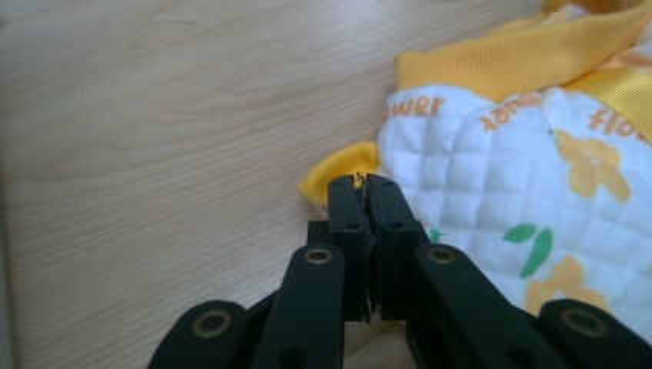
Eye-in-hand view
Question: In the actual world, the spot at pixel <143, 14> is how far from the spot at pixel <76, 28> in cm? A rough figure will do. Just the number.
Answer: 3

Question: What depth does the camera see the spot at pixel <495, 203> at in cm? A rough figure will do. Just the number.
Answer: 8

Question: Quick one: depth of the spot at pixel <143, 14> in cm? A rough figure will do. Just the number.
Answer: 17

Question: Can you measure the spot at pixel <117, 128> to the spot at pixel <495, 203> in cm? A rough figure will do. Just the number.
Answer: 14

